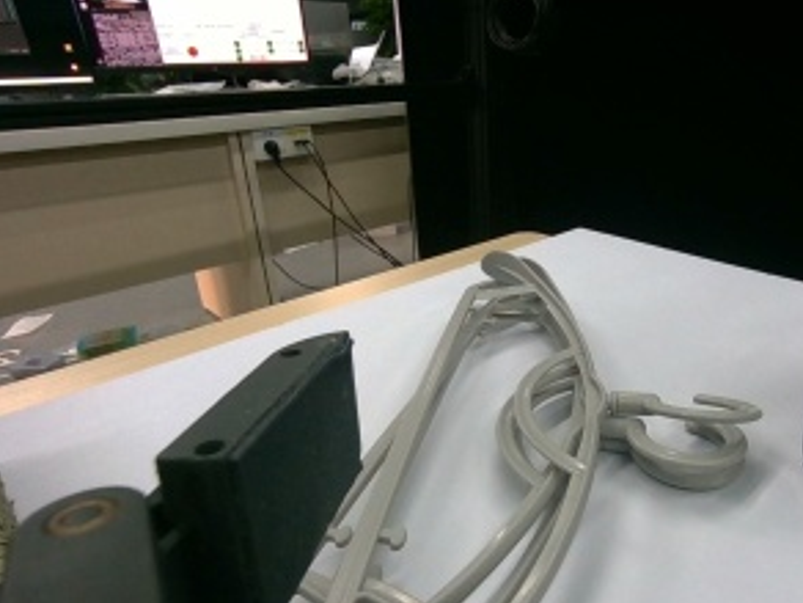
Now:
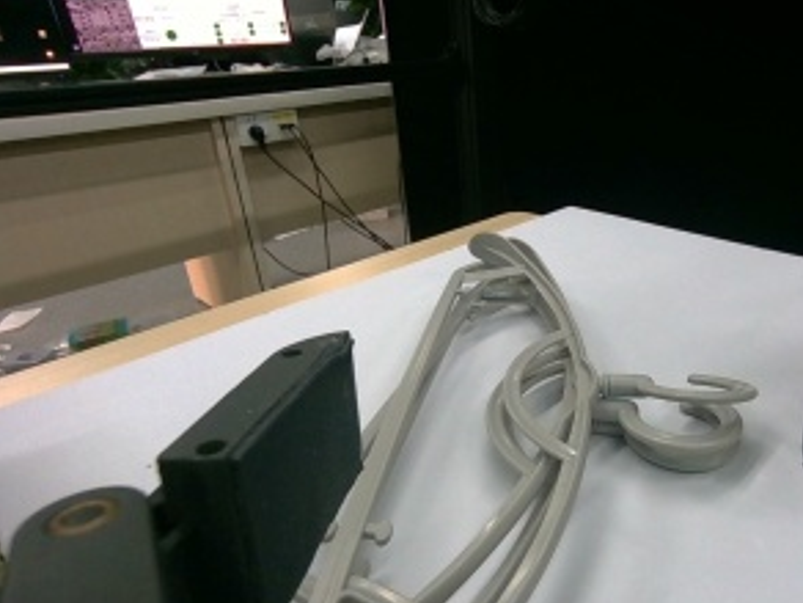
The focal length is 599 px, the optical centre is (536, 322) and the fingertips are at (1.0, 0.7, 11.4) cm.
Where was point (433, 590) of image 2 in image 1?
[445, 595]
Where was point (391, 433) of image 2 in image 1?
[405, 444]
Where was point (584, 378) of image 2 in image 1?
[592, 395]
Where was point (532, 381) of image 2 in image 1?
[541, 397]
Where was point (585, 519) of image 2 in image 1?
[591, 533]
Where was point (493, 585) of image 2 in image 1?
[503, 592]
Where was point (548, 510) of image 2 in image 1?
[557, 522]
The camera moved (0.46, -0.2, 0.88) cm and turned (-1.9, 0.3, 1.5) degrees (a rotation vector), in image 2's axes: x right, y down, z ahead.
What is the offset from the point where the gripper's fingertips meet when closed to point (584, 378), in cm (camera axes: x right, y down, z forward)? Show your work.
Match in image 1: (592, 395)
Lens distortion: small
Corrected for the turn = (592, 395) rotated by (1.9, -0.3, -1.5) degrees = (590, 373)
Parallax in x = 590 − 584 = 6 px, too small to triangulate
Depth by eye ≈ 33.5 cm
Right of the camera = (x − centre x) × depth / focal length = (584 − 536) × 33.5 / 599 = 2.7 cm
Down from the camera = (y − centre y) × depth / focal length = (378 − 322) × 33.5 / 599 = 3.1 cm
From the fingertips = (right, down, depth) − fingertips = (2.7, 3.1, 33.5) − (1.0, 0.7, 11.4) = (1.7, 2.4, 22.1) cm
Between the fingers? no
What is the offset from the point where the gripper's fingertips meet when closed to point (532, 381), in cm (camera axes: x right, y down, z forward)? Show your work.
Match in image 1: (541, 397)
Lens distortion: small
Corrected for the turn = (541, 397) rotated by (1.9, -0.3, -1.5) degrees = (540, 377)
Parallax in x = 540 − 532 = 8 px, too small to triangulate
Depth by eye ≈ 37.3 cm
Right of the camera = (x − centre x) × depth / focal length = (532 − 536) × 37.3 / 599 = -0.2 cm
Down from the camera = (y − centre y) × depth / focal length = (381 − 322) × 37.3 / 599 = 3.7 cm
From the fingertips = (right, down, depth) − fingertips = (-0.2, 3.7, 37.3) − (1.0, 0.7, 11.4) = (-1.2, 3.0, 25.9) cm
Between the fingers? no
